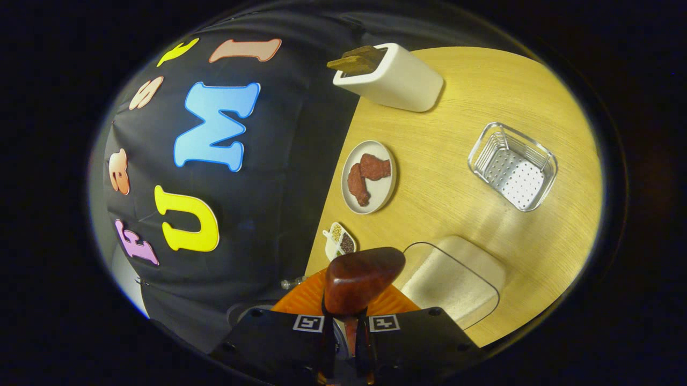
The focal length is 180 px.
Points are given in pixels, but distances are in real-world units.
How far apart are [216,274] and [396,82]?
103.9 centimetres

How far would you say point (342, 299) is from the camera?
70mm

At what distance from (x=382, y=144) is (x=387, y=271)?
406mm

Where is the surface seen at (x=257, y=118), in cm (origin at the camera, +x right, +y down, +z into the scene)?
(-30.8, -31.6, 48.3)

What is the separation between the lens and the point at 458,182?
0.823 ft

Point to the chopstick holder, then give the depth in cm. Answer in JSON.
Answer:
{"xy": [400, 80], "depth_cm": 20.5}

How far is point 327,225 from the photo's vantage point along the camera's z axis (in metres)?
0.633

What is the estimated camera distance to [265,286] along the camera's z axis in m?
0.676

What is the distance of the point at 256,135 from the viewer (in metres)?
0.509

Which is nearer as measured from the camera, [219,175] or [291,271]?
[219,175]

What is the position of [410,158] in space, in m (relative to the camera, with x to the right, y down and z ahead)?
(0.142, -0.095, 0.344)

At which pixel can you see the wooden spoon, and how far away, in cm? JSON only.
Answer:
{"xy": [362, 279], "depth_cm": 6.7}

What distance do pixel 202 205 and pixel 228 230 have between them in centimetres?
17.2

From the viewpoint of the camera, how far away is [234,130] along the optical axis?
46.2 centimetres

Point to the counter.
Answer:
(483,80)

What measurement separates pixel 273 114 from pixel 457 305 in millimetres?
762

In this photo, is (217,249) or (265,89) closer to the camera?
(265,89)

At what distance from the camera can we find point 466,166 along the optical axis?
0.777 feet

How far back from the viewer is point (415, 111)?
30.7cm

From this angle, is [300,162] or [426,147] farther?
[300,162]
